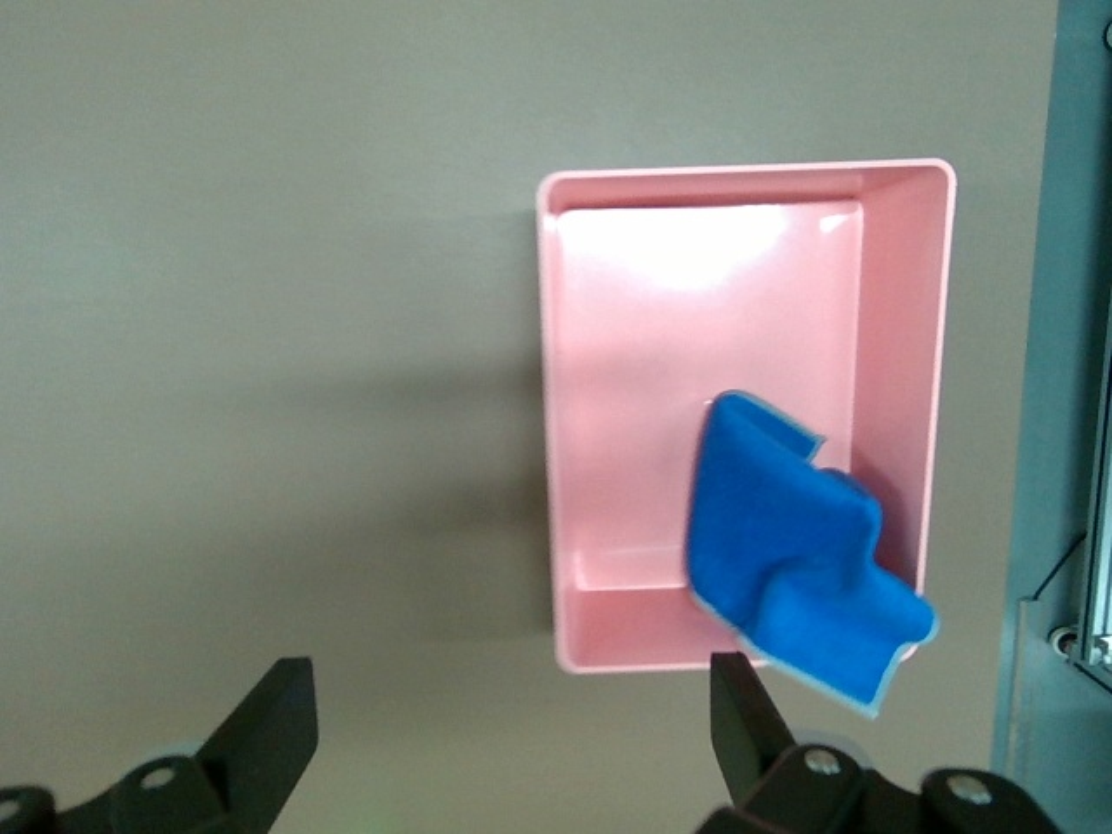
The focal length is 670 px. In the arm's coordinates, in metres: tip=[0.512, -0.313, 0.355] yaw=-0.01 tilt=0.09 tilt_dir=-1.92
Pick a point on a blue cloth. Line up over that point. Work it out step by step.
Blue cloth: pixel (786, 530)
Going straight down, the gripper lands at: (550, 432)
Error right in the image ~ 0.164 m
Error up in the image ~ -0.081 m
Image right, in the arm's axes = (cos(yaw), sin(yaw)) = (cos(-0.01), sin(-0.01)) = (1.000, -0.010)
Image up, in the arm's axes = (-sin(yaw), cos(yaw)) = (0.010, 1.000)
Move = error right * image right + error up * image up = 0.164 * (1.000, -0.010) + (-0.081) * (0.010, 1.000) = (0.163, -0.083) m
Target = tip + move = (0.512, -0.313) + (0.163, -0.083) = (0.675, -0.396) m
Length of the move = sqrt(0.163**2 + (-0.083)**2) = 0.183 m
Lined up before the move (within 0.02 m)? 0.183 >= 0.02, so no
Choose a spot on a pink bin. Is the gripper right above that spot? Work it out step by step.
Pink bin: pixel (777, 282)
Going straight down, the gripper lands at: (550, 432)
Error right in the image ~ 0.165 m
Error up in the image ~ 0.091 m
Image right, in the arm's axes = (cos(yaw), sin(yaw)) = (cos(-0.01), sin(-0.01)) = (1.000, -0.010)
Image up, in the arm's axes = (-sin(yaw), cos(yaw)) = (0.010, 1.000)
Move = error right * image right + error up * image up = 0.165 * (1.000, -0.010) + 0.091 * (0.010, 1.000) = (0.166, 0.089) m
Target = tip + move = (0.512, -0.313) + (0.166, 0.089) = (0.678, -0.224) m
Length of the move = sqrt(0.166**2 + 0.089**2) = 0.188 m
Lined up (within 0.02 m)? 0.188 >= 0.02, so no
